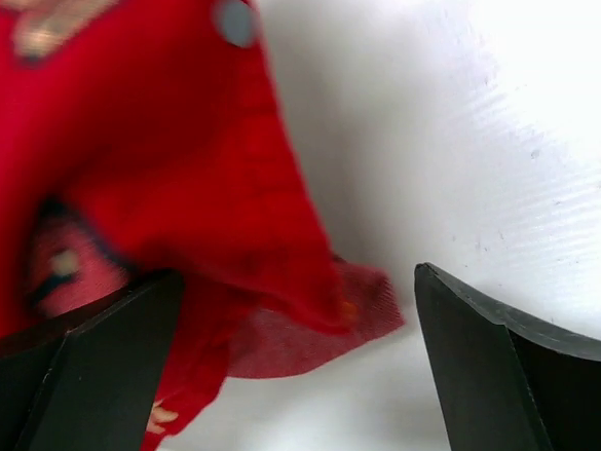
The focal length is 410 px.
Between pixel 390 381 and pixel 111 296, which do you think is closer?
pixel 111 296

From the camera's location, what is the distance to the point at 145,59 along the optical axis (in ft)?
0.365

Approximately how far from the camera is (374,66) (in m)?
0.204

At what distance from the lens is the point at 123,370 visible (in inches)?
4.14

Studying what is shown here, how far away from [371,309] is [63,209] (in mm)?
140

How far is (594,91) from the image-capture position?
145 mm

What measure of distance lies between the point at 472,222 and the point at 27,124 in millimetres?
166

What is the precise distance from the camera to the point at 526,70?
15.9cm

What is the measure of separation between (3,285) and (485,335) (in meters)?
0.125

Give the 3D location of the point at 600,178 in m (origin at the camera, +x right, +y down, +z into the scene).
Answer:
(0.112, -0.018, 0.146)

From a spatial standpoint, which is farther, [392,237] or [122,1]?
[392,237]

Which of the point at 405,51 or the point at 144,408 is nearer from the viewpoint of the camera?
the point at 144,408

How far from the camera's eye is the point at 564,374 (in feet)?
0.198

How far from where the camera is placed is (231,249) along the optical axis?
0.134m

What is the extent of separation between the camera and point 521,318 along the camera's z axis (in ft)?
0.297

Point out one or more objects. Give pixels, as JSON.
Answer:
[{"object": "pillowcase", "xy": [289, 321]}]

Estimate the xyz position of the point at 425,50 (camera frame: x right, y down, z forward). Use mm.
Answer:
(58, -81, 185)

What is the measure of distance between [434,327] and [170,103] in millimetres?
105
